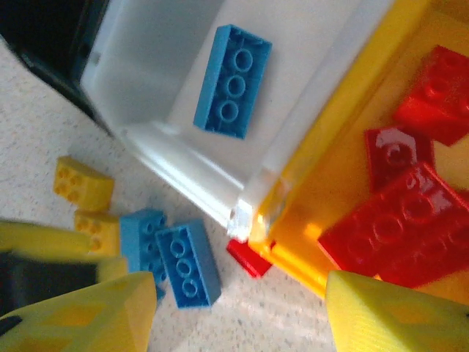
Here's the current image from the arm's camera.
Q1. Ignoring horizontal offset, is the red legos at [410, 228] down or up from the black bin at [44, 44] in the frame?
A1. Down.

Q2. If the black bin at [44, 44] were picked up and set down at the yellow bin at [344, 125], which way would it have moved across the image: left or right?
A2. Right.

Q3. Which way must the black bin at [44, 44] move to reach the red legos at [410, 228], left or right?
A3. Right.

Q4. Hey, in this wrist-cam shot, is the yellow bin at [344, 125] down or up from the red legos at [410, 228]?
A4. Up.

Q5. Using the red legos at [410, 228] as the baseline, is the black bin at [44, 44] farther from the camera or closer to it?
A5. Farther.

